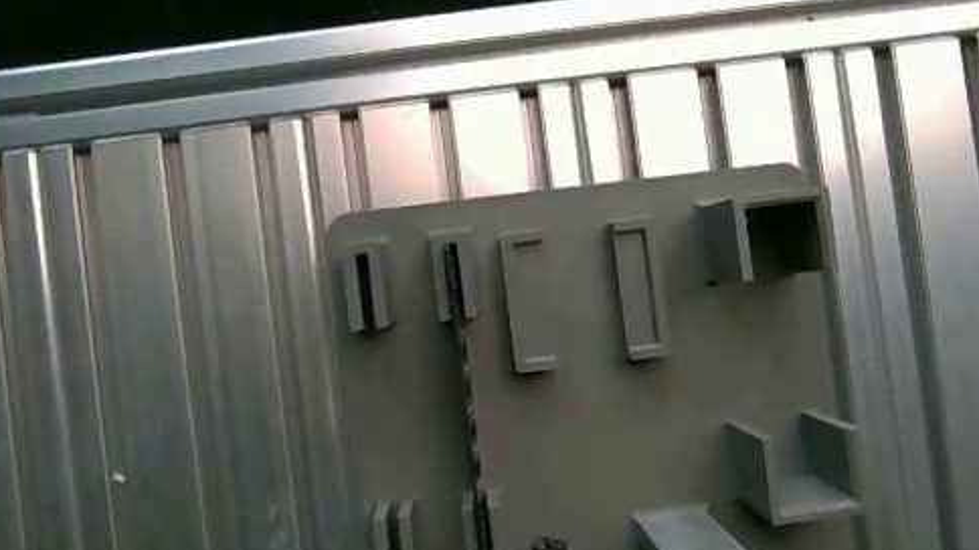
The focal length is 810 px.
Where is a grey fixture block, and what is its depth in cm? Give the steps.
Position in the image: (818, 492)
Endpoints: (734, 476), (854, 460)
Size in the image = sqrt((854 - 734)^2 + (476 - 460)^2) = 121 px
Physical size: about 4.7 cm
Distance from the camera = focal length * physical size / size in the image = 810 * 4.7 / 121 = 31.5 cm
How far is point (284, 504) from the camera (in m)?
0.35
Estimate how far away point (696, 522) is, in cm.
32.5
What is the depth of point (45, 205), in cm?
35.1
